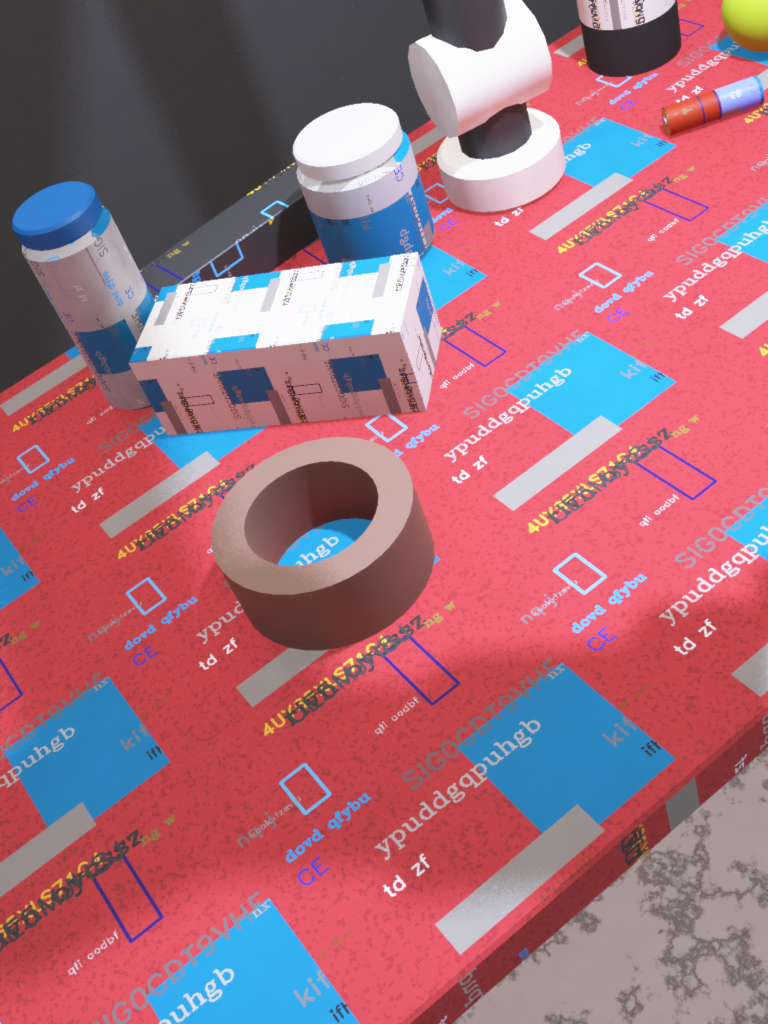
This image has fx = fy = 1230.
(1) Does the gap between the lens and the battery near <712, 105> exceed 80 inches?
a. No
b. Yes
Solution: a
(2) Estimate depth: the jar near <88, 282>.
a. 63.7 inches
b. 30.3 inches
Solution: b
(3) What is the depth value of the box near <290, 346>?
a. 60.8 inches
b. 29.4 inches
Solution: b
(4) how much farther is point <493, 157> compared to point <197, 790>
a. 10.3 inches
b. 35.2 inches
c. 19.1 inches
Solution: a
